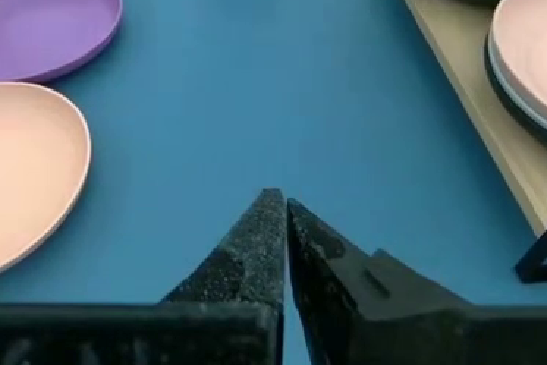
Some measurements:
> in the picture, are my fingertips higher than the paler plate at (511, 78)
no
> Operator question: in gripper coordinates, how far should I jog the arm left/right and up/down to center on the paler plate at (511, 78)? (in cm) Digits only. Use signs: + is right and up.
[16.5, -2.1]
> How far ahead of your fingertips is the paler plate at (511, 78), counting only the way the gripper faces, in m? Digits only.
0.193
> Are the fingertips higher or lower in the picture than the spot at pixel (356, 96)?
lower
